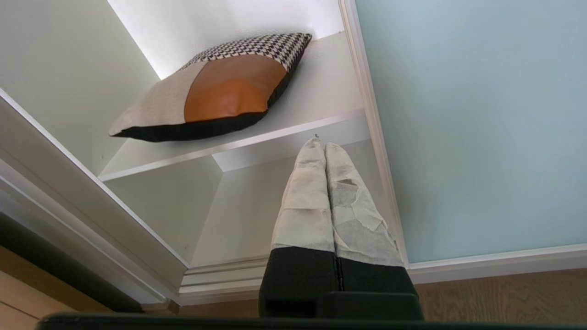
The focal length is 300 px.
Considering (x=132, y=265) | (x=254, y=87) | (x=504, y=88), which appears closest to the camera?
(x=504, y=88)

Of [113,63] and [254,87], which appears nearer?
[254,87]

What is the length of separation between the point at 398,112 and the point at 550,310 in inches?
26.15

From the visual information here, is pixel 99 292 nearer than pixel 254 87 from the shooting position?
No

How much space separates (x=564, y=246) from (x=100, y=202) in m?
1.167

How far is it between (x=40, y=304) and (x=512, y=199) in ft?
3.872

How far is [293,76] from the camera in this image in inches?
29.70

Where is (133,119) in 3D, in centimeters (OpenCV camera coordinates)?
(-37.8, -10.9, 68.6)

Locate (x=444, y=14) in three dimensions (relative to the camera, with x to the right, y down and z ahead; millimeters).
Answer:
(202, -205, 396)

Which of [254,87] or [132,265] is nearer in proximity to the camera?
[254,87]

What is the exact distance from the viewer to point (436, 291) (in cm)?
82.0

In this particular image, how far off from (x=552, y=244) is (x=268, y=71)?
77.9cm

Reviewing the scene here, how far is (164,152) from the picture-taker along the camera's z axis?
763mm

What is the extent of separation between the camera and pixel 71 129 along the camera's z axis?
74.1 centimetres

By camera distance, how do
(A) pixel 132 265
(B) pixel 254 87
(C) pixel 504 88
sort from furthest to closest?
(A) pixel 132 265
(B) pixel 254 87
(C) pixel 504 88

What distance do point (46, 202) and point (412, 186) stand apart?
32.87 inches

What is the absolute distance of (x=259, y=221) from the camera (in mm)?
1101

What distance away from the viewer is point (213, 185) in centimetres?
123.3

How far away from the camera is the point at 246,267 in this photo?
0.953m

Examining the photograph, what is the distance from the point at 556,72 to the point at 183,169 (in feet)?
3.416

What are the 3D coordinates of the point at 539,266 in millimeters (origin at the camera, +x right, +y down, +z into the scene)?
(606, 249, 722)

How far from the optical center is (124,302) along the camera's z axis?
37.71 inches

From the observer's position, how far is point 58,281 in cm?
76.2
